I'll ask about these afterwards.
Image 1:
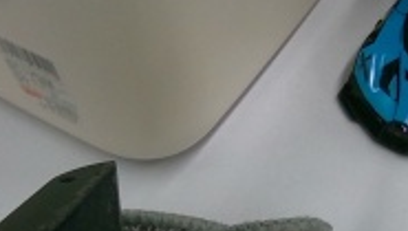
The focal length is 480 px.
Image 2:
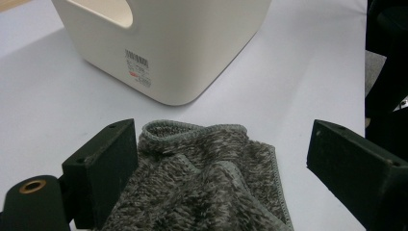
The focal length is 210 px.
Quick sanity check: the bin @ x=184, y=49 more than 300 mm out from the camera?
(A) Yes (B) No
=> (B)
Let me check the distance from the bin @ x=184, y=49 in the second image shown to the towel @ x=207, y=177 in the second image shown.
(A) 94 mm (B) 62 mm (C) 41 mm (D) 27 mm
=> (A)
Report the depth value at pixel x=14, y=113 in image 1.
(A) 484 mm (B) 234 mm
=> (B)
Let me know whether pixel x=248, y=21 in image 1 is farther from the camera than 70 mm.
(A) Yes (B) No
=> (A)
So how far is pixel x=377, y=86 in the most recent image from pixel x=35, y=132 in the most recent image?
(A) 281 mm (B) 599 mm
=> (B)
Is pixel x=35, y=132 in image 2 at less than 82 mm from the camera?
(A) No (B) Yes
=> (A)
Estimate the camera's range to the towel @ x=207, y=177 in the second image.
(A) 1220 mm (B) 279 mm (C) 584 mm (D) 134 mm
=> (D)
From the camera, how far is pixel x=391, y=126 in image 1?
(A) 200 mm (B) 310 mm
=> (A)
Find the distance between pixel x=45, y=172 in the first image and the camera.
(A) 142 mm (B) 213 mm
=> (B)
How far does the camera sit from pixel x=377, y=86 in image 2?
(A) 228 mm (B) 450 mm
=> (B)
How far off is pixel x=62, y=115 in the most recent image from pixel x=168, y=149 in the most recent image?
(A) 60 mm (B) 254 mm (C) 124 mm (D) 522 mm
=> (C)
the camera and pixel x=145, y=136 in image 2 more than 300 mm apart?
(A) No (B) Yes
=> (A)
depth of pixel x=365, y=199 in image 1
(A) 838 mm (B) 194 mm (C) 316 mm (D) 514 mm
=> (B)
